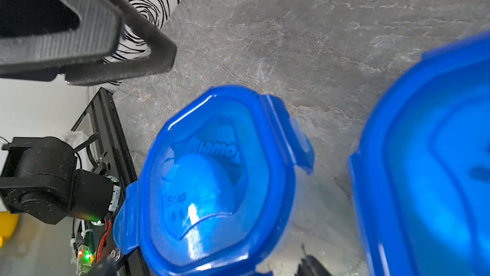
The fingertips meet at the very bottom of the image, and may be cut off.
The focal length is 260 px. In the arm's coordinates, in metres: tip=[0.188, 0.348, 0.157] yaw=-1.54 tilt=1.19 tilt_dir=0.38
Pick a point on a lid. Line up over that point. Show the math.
Lid: pixel (204, 213)
Where the gripper would land: (215, 269)
Gap right in the image ≈ -0.004 m
Gap up in the image ≈ 0.020 m
Image right, in the arm's axes = (cos(yaw), sin(yaw)) = (cos(-1.54), sin(-1.54)) = (0.031, -1.000)
Image up, in the arm's axes = (-sin(yaw), cos(yaw)) = (1.000, 0.031)
Move = gap right × image right + gap up × image up = -0.004 × (0.031, -1.000) + 0.020 × (1.000, 0.031) = (0.020, 0.005) m
Goal = tip + move = (0.188, 0.348) + (0.020, 0.005) = (0.208, 0.353) m
Distance to move = √(0.020² + 0.005²) = 0.021 m
Already lined up (within 0.02 m)? 0.021 ≥ 0.02, so no
